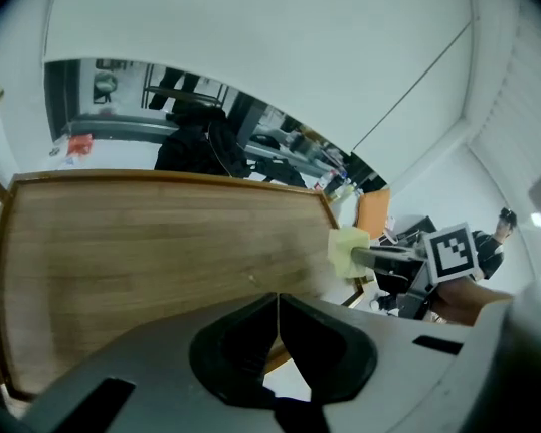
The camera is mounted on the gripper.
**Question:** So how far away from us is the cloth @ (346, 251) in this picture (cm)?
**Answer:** approx. 25.9cm

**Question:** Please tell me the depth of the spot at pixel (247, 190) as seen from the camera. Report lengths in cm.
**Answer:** approx. 27.8cm

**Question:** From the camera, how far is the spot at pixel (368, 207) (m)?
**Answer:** approx. 1.154m

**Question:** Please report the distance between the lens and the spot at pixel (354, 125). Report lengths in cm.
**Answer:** approx. 83.1cm

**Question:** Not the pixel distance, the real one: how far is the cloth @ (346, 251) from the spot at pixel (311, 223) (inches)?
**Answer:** approx. 4.1in

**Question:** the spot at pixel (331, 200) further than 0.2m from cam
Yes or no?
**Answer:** yes

